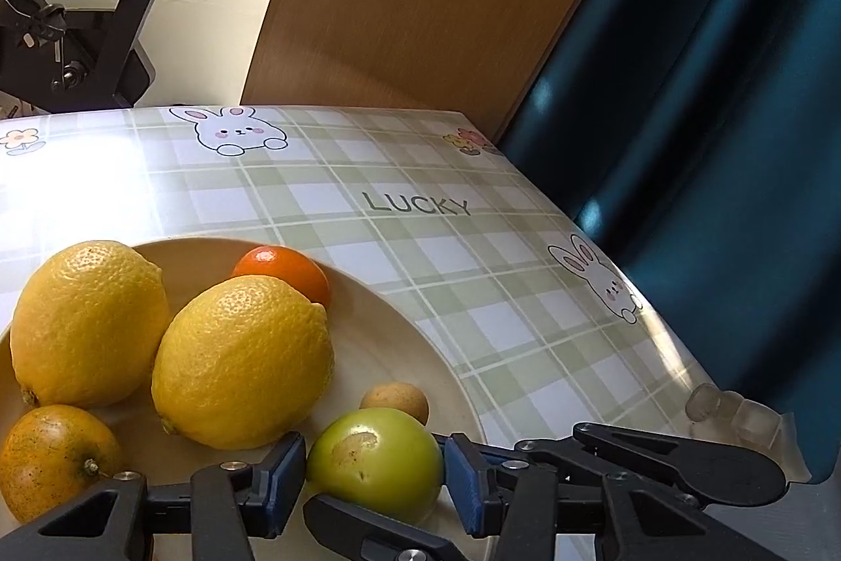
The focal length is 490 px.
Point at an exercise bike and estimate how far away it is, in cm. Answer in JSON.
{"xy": [7, 51], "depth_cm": 66.1}
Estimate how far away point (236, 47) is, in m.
0.965
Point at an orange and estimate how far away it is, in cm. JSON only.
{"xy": [271, 261], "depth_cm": 19.5}
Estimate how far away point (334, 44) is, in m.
0.470
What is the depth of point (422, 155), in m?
0.401
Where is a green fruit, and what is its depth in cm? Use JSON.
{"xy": [373, 458], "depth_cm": 14.2}
